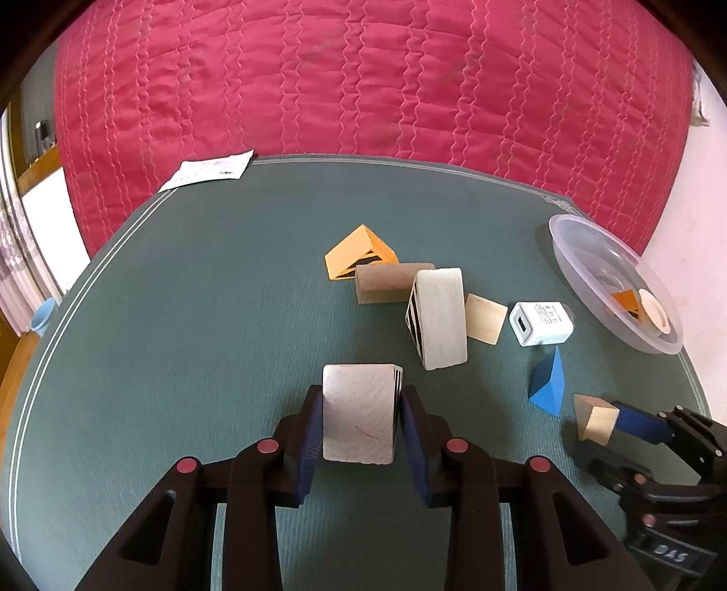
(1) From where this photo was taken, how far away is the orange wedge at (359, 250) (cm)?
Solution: 19.3
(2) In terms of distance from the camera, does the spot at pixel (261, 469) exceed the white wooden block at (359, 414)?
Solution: no
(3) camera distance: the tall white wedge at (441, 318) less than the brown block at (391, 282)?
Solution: yes
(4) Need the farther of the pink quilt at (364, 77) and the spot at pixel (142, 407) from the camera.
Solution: pink quilt at (364, 77)
